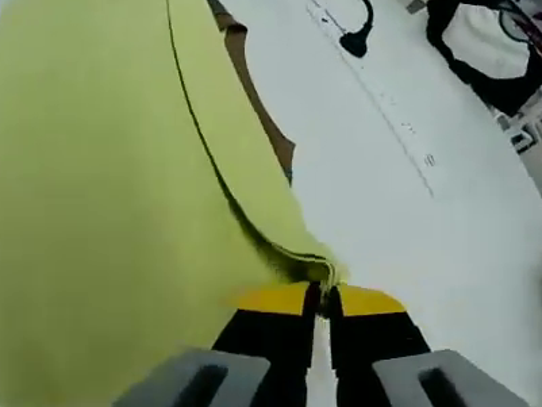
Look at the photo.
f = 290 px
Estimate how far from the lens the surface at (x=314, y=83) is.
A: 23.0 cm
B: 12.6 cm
A
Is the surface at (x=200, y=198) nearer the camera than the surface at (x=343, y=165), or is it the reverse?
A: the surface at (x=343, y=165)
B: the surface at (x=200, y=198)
B
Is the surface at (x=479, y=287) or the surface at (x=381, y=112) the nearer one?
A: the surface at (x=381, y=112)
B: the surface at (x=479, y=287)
B
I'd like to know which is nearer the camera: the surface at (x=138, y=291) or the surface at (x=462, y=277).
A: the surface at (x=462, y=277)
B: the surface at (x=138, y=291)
B
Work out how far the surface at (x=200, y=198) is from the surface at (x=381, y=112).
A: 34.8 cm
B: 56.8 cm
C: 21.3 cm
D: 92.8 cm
C
